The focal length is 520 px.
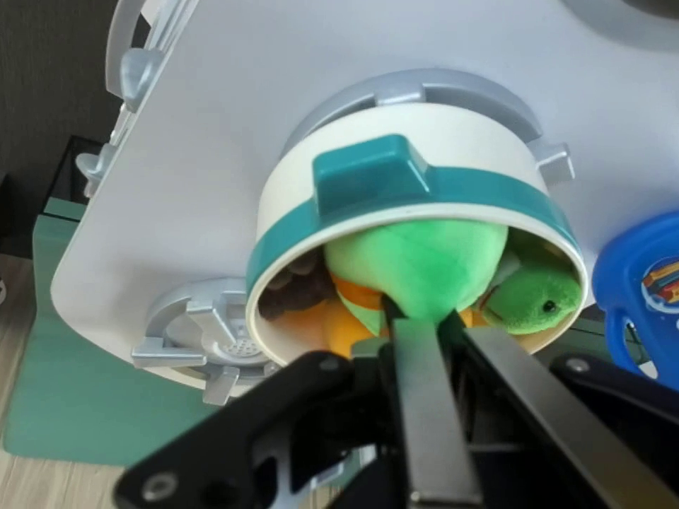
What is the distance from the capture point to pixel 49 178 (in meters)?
1.740

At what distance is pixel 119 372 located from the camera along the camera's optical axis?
1746 millimetres

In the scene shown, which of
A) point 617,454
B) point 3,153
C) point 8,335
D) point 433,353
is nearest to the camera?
point 617,454

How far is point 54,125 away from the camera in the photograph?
5.169 feet

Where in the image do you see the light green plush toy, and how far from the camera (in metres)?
(420, 261), 0.146 metres

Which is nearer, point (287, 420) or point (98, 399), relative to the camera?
point (287, 420)

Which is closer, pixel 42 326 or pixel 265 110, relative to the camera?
pixel 265 110

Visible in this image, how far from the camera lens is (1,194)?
176.9cm

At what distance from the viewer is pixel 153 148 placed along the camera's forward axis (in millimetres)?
232

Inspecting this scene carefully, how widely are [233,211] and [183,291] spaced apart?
0.075 meters

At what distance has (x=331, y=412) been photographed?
0.115 meters

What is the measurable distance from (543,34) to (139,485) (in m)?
0.200

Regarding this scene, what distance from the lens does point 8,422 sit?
1.559 m

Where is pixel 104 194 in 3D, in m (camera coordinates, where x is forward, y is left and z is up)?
(0.254, 0.117, 0.030)

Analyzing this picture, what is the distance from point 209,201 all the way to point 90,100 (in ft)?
4.874

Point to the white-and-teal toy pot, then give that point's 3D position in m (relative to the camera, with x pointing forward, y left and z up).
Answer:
(476,184), at (0.147, -0.038, 0.020)

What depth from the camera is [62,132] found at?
1.595 m

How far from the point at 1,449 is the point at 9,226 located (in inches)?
31.15

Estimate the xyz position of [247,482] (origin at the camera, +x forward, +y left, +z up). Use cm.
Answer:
(8.2, 1.5, -3.6)
